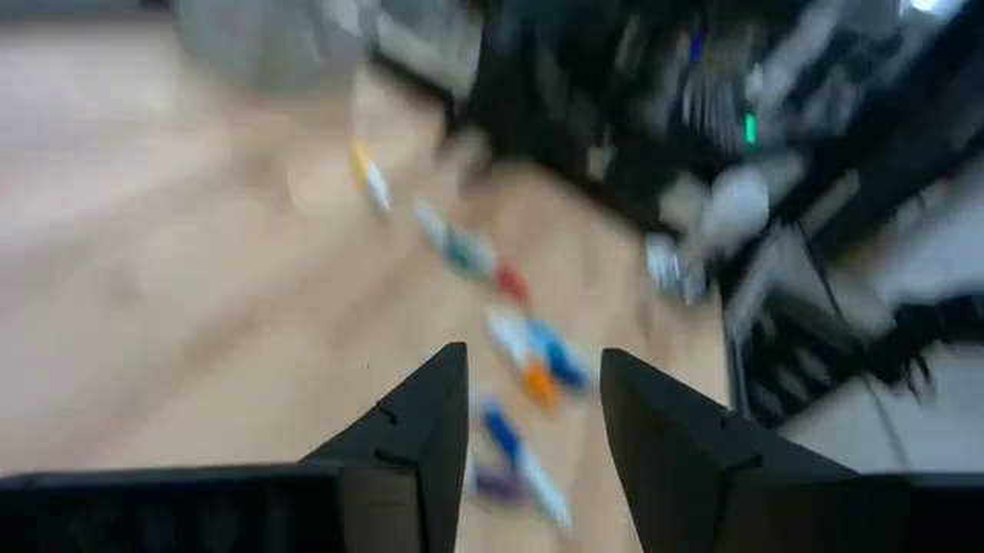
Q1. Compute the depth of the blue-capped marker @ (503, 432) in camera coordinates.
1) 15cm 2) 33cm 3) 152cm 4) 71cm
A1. 2)

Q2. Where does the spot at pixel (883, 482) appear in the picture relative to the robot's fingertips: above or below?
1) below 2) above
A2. 1)

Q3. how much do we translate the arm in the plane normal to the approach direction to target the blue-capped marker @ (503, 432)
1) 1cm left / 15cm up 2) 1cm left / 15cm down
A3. 2)

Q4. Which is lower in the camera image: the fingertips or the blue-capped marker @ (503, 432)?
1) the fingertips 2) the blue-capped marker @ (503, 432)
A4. 2)

